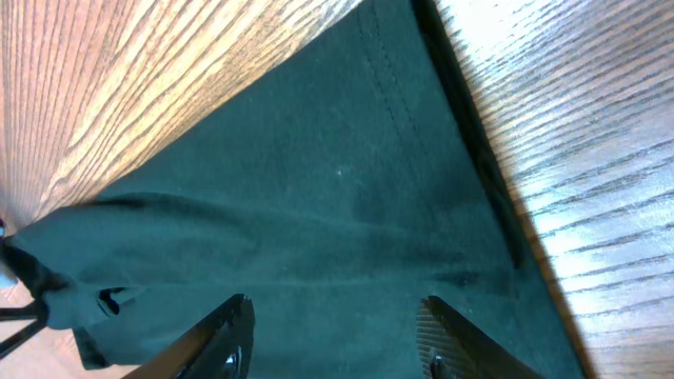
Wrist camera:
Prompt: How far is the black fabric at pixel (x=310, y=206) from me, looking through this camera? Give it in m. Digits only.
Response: 0.170

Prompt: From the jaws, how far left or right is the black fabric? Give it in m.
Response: 0.012 to the left

